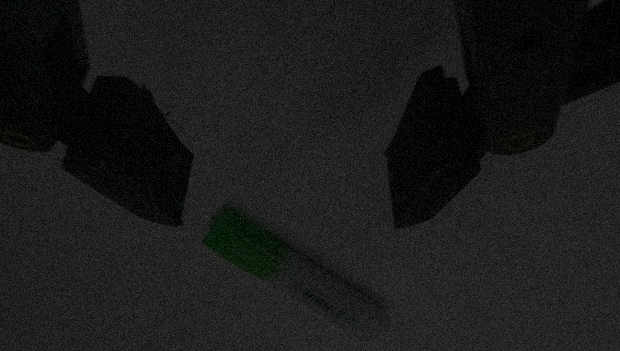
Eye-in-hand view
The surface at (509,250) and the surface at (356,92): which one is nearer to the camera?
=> The surface at (356,92)
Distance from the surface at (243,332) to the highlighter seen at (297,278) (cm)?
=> 8.4 cm
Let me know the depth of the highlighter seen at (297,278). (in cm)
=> 17.2 cm
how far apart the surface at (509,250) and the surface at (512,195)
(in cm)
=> 3.6 cm
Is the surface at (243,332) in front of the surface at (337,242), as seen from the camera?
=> No
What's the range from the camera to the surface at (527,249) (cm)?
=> 16.5 cm
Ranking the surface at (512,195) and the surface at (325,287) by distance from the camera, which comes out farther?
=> The surface at (325,287)
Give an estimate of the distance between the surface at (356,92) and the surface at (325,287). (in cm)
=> 10.6 cm
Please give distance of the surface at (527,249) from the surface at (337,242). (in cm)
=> 10.0 cm
